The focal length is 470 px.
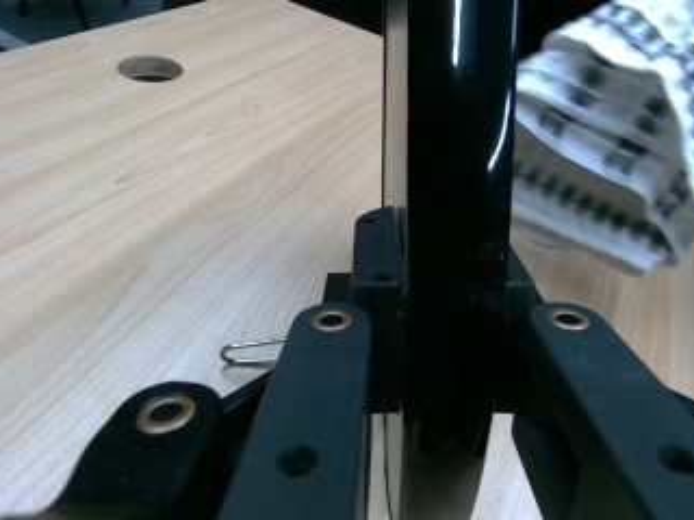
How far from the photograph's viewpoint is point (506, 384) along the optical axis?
0.268 ft

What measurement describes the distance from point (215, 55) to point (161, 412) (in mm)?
443

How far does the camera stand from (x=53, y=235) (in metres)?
0.259

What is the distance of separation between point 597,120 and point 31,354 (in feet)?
0.879

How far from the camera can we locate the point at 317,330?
0.244 feet

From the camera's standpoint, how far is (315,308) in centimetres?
8.0

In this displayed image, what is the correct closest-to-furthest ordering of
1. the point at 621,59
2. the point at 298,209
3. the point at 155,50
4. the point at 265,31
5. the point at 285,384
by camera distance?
the point at 285,384 < the point at 621,59 < the point at 298,209 < the point at 155,50 < the point at 265,31

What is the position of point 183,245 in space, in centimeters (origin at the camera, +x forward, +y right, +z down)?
(26.6, -8.9, -0.8)

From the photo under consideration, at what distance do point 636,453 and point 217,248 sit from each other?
0.803 ft

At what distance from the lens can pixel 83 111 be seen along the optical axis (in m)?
0.346

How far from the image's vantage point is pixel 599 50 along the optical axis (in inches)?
7.55

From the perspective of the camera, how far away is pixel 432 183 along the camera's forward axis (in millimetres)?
69

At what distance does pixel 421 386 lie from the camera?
0.076 m

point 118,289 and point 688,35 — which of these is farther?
point 118,289

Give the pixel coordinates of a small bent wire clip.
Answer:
[252,352]

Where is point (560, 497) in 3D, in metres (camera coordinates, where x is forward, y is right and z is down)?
(0.062, 0.029, 0.033)
